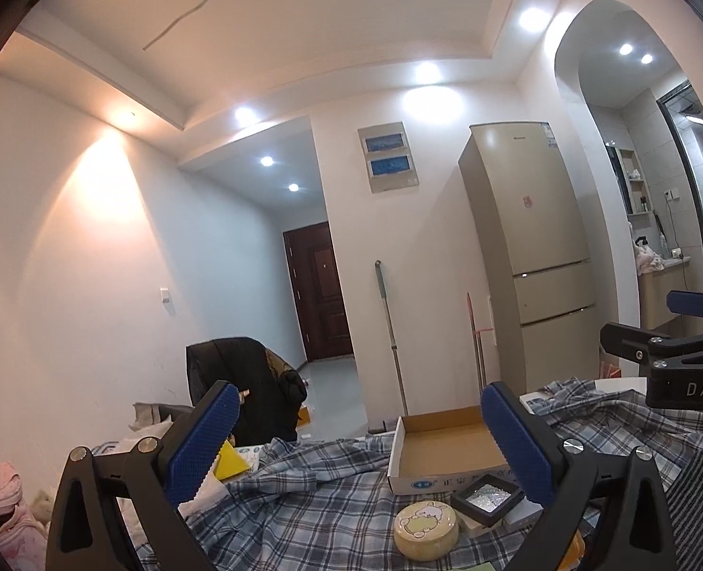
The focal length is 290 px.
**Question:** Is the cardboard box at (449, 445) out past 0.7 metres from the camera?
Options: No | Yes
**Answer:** No

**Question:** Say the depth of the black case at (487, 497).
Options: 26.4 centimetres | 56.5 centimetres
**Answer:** 26.4 centimetres

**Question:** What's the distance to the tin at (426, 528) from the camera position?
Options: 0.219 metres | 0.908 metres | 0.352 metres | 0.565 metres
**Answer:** 0.219 metres

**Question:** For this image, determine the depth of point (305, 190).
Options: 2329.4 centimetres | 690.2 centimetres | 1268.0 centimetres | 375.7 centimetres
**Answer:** 375.7 centimetres

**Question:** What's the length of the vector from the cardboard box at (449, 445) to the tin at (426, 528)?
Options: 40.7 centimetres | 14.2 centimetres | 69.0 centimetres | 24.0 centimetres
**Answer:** 24.0 centimetres

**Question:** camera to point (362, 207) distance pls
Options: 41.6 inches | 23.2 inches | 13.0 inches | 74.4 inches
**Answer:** 74.4 inches

